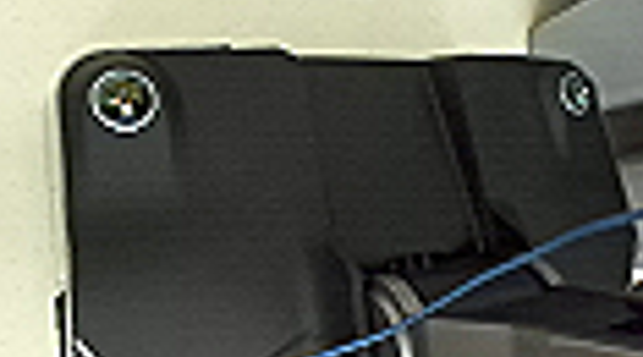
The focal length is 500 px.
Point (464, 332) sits 35 centimeters from the camera.
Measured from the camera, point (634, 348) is 25 centimeters away.
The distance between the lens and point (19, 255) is 64 centimeters.
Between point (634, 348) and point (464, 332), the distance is 12 centimeters.
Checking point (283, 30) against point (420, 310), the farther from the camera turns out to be point (283, 30).
